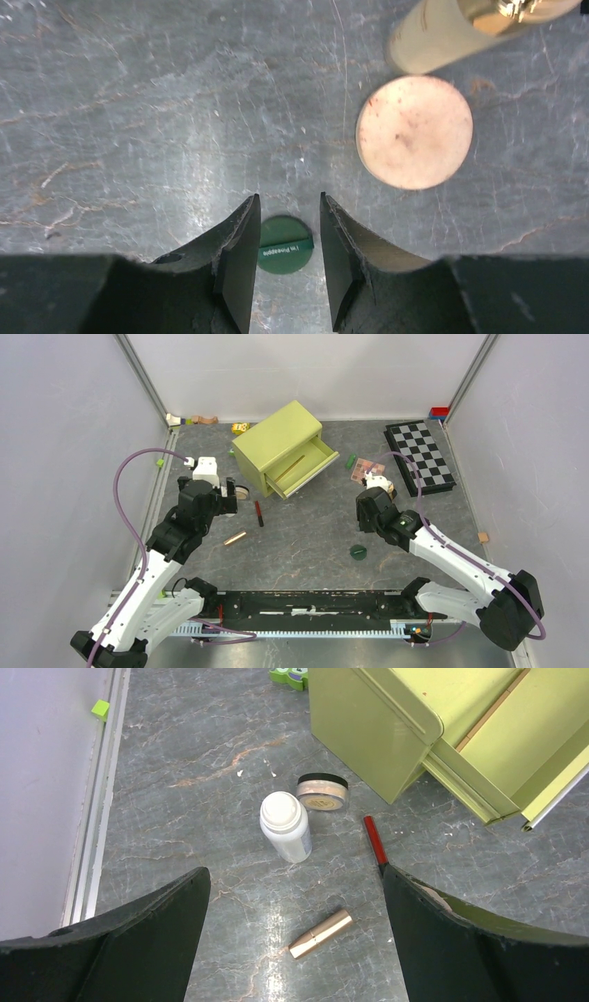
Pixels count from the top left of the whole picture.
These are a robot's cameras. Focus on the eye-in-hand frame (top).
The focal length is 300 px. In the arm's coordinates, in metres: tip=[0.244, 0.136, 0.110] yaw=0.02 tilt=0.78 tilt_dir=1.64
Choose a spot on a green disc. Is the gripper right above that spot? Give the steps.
Green disc: pixel (285, 245)
Going straight down, the gripper lands at: (297, 174)
Offset right in the picture ≈ -0.010 m
Offset up in the picture ≈ -0.059 m
Picture right, in the arm's axes = (cos(yaw), sin(yaw)) = (cos(0.02), sin(0.02)) = (1.000, 0.020)
Picture up, in the arm's axes = (-sin(yaw), cos(yaw)) = (-0.020, 1.000)
Move = offset right × picture right + offset up × picture up = -0.010 × (1.000, 0.020) + (-0.059) × (-0.020, 1.000) = (-0.009, -0.059) m
Target = tip + move = (0.244, 0.136) + (-0.009, -0.059) = (0.235, 0.077) m
Length of the move = √((-0.009)² + (-0.059)²) = 0.060 m
Lined up (within 0.02 m)? 0.060 ≥ 0.02, so no
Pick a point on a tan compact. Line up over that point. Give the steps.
Tan compact: pixel (414, 133)
Going straight down, the gripper lands at: (297, 174)
Offset right in the picture ≈ 0.091 m
Offset up in the picture ≈ 0.033 m
Picture right, in the arm's axes = (cos(yaw), sin(yaw)) = (cos(0.02), sin(0.02)) = (1.000, 0.020)
Picture up, in the arm's axes = (-sin(yaw), cos(yaw)) = (-0.020, 1.000)
Move = offset right × picture right + offset up × picture up = 0.091 × (1.000, 0.020) + 0.033 × (-0.020, 1.000) = (0.090, 0.035) m
Target = tip + move = (0.244, 0.136) + (0.090, 0.035) = (0.334, 0.171) m
Length of the move = √(0.090² + 0.035²) = 0.097 m
Lined up to begin with (within 0.02 m)? 0.097 ≥ 0.02, so no
